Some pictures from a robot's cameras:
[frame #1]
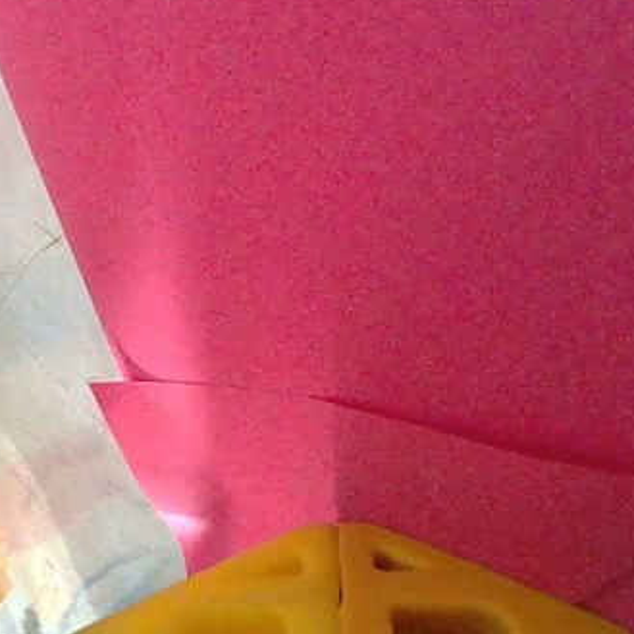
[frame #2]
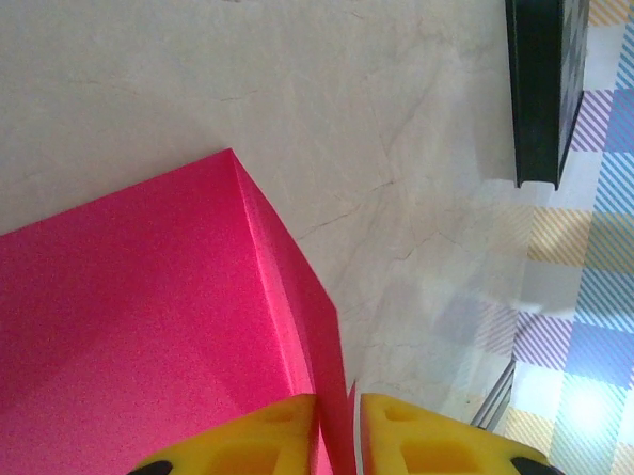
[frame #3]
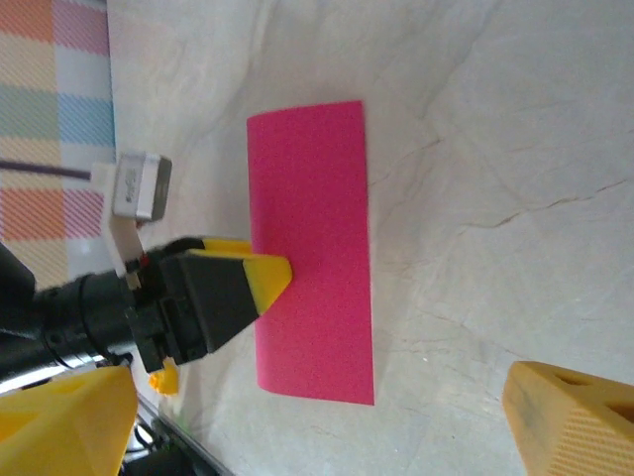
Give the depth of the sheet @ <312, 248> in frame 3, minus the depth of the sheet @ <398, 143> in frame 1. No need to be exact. 20 cm.
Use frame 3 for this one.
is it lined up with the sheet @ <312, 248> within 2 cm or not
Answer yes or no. No.
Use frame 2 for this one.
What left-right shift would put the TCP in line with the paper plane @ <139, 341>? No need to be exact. Left by 5 cm.
